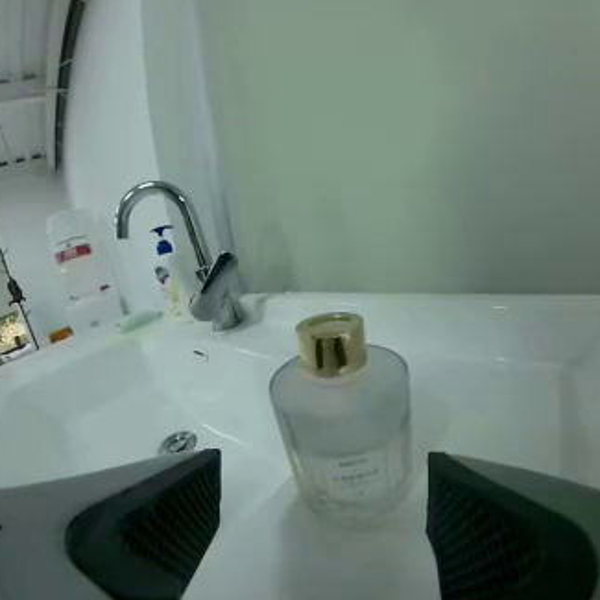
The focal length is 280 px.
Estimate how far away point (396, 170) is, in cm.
36.9
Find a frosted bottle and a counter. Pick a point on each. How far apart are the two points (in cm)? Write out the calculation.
Frosted bottle: at (342, 412), depth ≈ 10.5 cm
Counter: at (562, 384), depth ≈ 17.0 cm
Difference in the image plane ≈ 18.2 cm
Depth difference = 17.0 − 10.5 = 6.5 cm
Total distance = √(difference in the image plane² + depth difference²) = √(18.2² + 6.5²) = 19.3 cm
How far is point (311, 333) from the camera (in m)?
0.113
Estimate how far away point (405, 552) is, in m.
0.104
